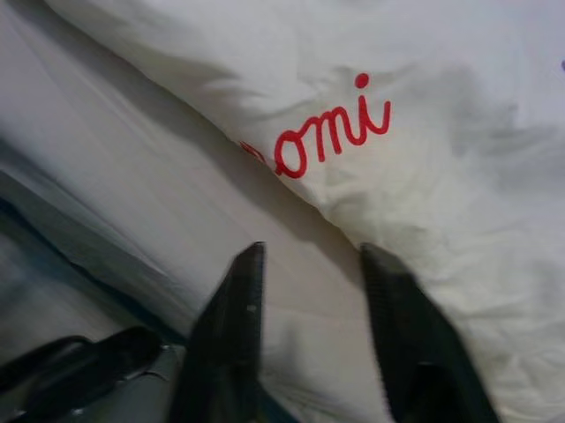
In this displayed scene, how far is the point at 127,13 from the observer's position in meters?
0.155

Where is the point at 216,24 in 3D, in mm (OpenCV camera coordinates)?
(-29, -83, 161)

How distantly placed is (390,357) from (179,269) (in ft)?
0.487

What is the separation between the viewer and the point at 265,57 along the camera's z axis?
16.6 cm

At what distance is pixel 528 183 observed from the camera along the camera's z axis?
19.8 centimetres

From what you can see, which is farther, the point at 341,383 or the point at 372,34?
the point at 341,383

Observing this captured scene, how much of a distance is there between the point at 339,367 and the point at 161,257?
0.405 feet

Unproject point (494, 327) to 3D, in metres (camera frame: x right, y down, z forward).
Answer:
(0.113, 0.062, 0.193)

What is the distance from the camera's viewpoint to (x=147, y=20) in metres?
0.156

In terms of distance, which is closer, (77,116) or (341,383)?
(77,116)

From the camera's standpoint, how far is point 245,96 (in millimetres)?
164

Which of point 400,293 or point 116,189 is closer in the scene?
point 400,293

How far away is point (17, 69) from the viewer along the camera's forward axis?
174mm

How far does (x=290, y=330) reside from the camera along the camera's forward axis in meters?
0.211

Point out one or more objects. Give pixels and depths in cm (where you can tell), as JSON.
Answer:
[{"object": "black cable", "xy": [75, 357]}, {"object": "cream blanket", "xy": [425, 114], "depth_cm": 18.7}]

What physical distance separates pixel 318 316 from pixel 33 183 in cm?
18.0

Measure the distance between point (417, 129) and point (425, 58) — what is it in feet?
0.126

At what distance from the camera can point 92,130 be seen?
183mm
